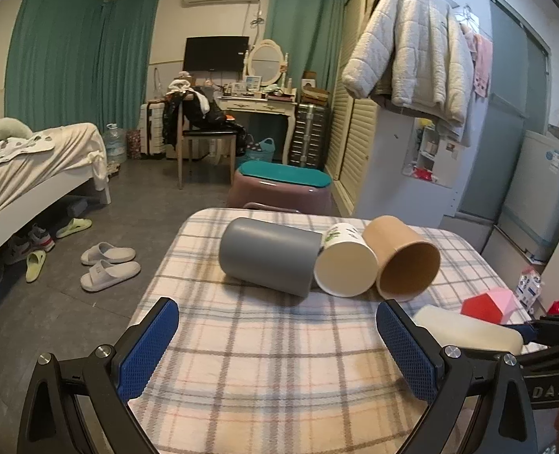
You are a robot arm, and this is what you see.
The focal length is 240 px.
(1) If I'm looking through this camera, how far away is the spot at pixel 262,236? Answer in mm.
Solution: Roughly 243 mm
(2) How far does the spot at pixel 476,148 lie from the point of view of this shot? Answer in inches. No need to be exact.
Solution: Roughly 42 in
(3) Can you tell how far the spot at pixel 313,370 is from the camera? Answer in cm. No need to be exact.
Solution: Roughly 18 cm
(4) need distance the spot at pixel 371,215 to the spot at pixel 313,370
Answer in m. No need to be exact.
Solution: Roughly 1.23 m
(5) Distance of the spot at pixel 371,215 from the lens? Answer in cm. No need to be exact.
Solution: Roughly 130 cm
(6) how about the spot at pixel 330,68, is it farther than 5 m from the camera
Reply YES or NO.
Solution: NO
